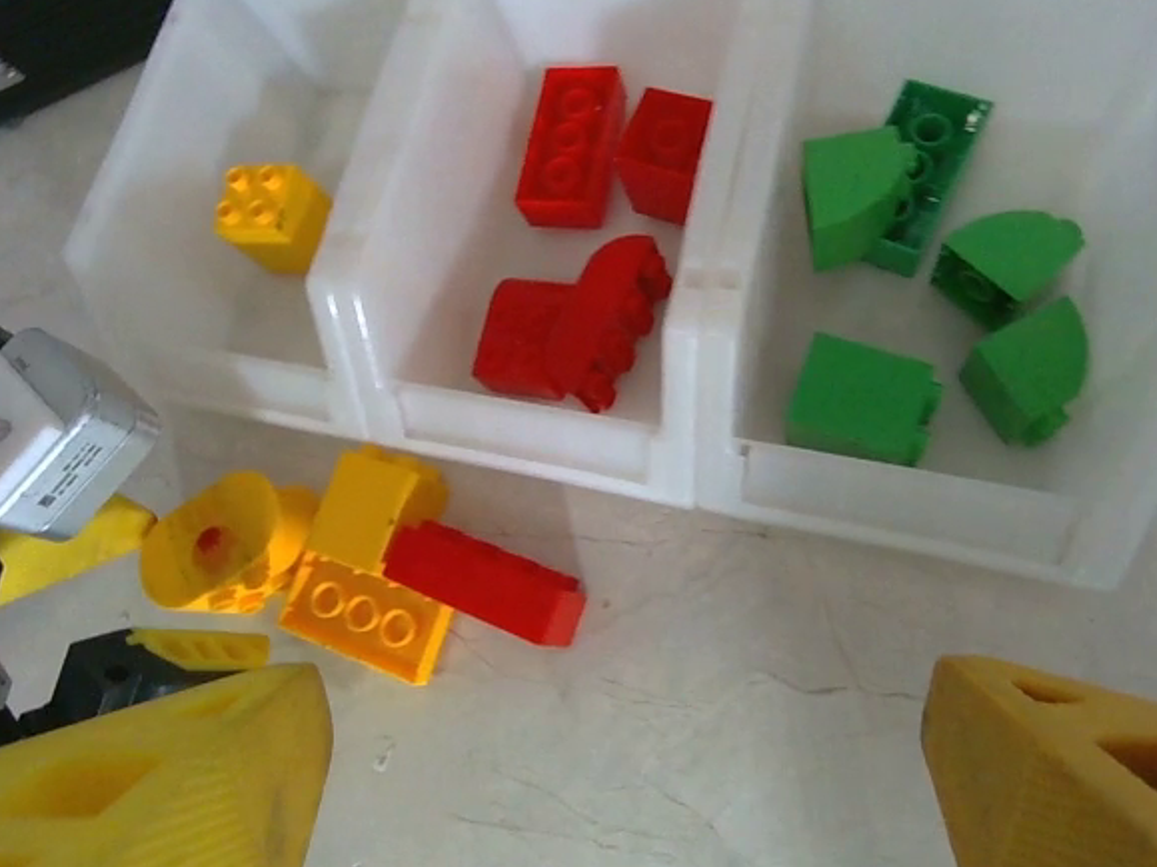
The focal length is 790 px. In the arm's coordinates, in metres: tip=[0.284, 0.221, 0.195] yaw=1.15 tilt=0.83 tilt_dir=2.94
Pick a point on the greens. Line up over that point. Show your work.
Greens: pixel (860, 400)
Spot straight below the gripper: (749, 694)
Gap right in the picture ≈ 0.042 m
Gap up in the picture ≈ 0.085 m
Picture right, in the arm's axes = (cos(yaw), sin(yaw)) = (cos(1.15), sin(1.15)) = (0.408, 0.913)
Picture up, in the arm's axes = (-sin(yaw), cos(yaw)) = (-0.913, 0.408)
Move = gap right × picture right + gap up × picture up = 0.042 × (0.408, 0.913) + 0.085 × (-0.913, 0.408) = (-0.060, 0.073) m
Goal = tip + move = (0.284, 0.221) + (-0.060, 0.073) = (0.224, 0.294) m
Length of the move = √((-0.060)² + 0.073²) = 0.094 m
Lined up before moving (within 0.02 m)? 0.094 ≥ 0.02, so no
